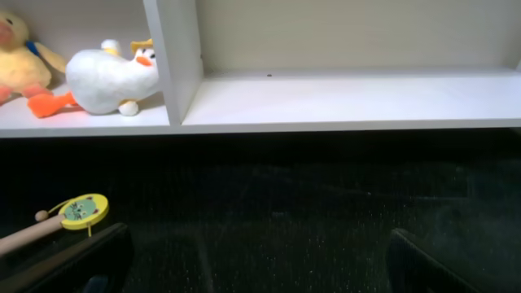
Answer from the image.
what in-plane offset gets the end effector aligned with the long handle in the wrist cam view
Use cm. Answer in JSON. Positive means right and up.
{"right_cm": -24, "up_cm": -13}

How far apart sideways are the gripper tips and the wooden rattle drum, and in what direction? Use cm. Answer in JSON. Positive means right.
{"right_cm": -20}

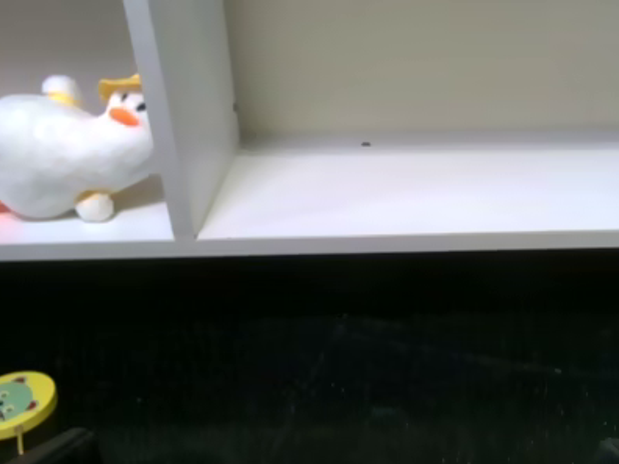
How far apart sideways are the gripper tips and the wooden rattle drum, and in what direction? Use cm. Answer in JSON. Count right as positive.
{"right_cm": -20}

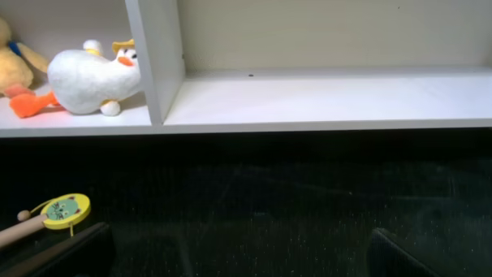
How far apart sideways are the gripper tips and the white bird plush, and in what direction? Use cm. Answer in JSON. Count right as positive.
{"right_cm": -18}

